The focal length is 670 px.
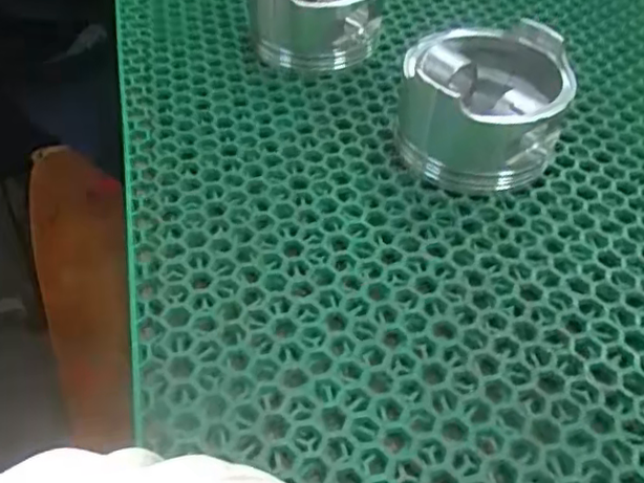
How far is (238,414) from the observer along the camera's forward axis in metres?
0.242

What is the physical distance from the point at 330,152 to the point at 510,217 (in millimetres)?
94

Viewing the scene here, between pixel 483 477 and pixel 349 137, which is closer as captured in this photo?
pixel 483 477

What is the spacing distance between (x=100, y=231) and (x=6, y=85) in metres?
0.176

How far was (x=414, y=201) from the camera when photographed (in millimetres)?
324

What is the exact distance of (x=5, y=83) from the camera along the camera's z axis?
658 mm

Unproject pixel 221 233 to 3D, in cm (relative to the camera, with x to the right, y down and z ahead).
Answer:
(-4.6, -0.4, 30.4)

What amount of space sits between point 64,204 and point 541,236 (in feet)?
1.867

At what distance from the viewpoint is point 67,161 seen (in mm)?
707

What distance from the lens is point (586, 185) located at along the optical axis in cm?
33.4

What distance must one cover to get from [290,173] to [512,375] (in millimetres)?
142

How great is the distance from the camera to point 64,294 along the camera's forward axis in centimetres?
77.3

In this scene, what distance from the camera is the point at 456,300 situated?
0.285m

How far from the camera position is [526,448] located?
0.240 metres

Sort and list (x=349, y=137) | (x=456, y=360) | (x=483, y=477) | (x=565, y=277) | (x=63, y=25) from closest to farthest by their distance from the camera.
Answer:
1. (x=483, y=477)
2. (x=456, y=360)
3. (x=565, y=277)
4. (x=349, y=137)
5. (x=63, y=25)

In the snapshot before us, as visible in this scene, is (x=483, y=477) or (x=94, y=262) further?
(x=94, y=262)

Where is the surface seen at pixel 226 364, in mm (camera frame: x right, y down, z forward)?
(-37, 47, 257)

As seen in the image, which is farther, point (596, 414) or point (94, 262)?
point (94, 262)

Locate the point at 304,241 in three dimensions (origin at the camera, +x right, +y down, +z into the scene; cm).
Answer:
(-0.8, 0.0, 30.2)

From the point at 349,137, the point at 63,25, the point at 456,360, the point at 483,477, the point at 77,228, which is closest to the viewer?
the point at 483,477

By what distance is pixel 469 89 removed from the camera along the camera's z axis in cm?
32.7

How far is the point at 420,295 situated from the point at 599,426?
0.082 meters

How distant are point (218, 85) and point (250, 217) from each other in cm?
10.8
